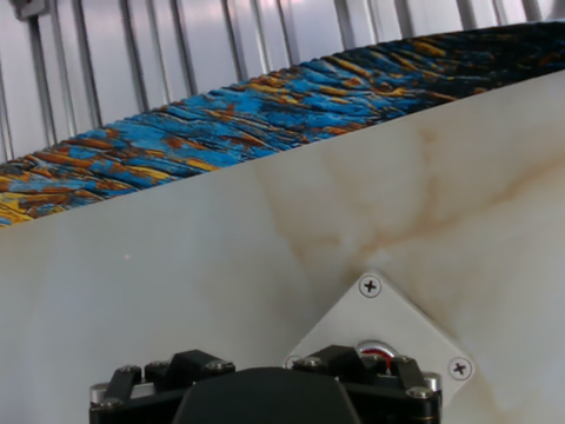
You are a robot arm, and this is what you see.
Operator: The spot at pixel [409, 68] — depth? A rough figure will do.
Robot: roughly 15 inches
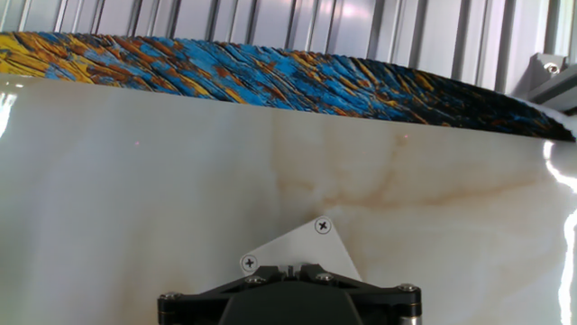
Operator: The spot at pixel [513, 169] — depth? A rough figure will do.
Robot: roughly 15 inches
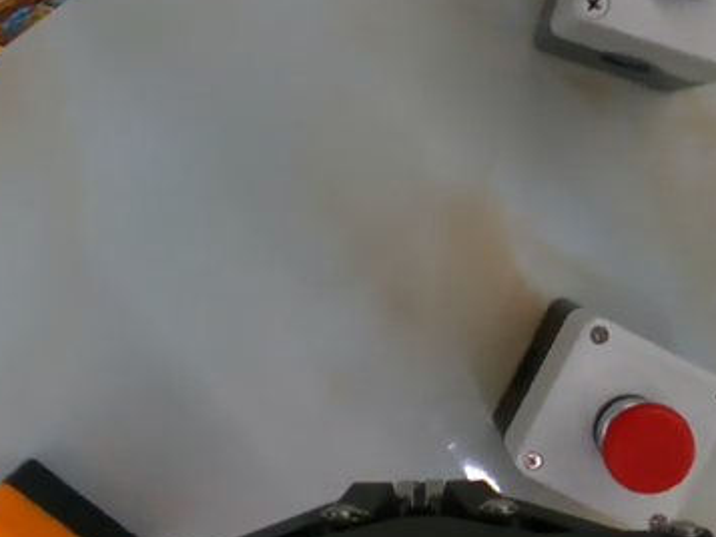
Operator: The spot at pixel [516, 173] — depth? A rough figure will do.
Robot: roughly 17 inches
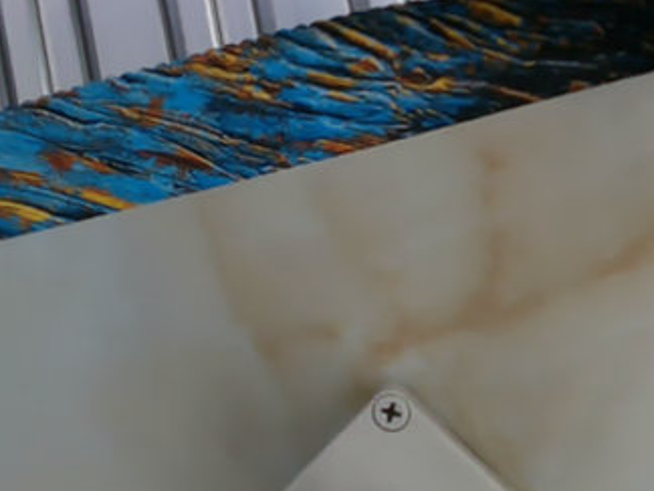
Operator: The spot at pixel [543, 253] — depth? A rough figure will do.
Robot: roughly 15 inches
